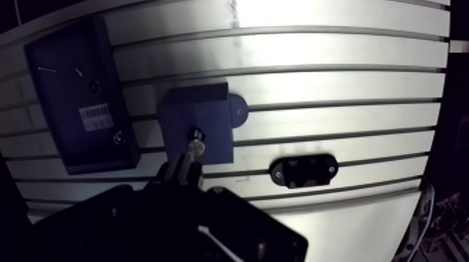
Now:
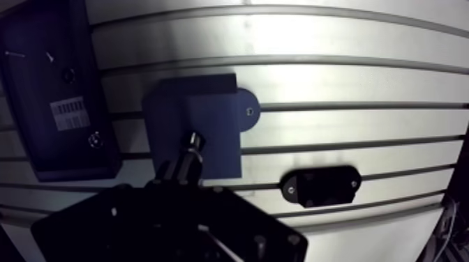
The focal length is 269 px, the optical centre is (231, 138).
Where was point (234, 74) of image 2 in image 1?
[226, 83]
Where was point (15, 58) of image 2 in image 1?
[45, 72]
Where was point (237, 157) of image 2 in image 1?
[230, 149]
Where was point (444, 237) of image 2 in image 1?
[425, 219]
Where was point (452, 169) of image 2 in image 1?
[427, 156]
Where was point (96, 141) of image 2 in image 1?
[119, 139]
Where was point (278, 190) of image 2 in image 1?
[268, 175]
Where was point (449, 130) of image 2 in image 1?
[420, 122]
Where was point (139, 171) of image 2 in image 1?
[155, 162]
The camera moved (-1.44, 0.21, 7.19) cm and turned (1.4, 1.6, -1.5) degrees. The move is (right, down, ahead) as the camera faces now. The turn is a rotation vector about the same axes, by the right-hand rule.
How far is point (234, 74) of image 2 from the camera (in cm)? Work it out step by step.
Match in image 1: (226, 83)
Lens distortion: small
With the camera's turn undone = (226, 83) rotated by (-1.4, -1.6, 1.5) degrees = (220, 90)
Disparity in y = 90 - 74 = 16 px
Pixels from centre = 90 - 138 = -48 px
Depth = (focal length · move down - pixels from centre · move ahead) / disparity = (269 · 0.21 - (-48) · 7.19) / 16 = (56.49 - (-345.12)) / 16 = 401.61 / 16 = 25.1 cm
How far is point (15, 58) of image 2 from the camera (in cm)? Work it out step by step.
Match in image 1: (45, 72)
Lens distortion: too large to triangulate
Depth by eye ≈ 22.8 cm
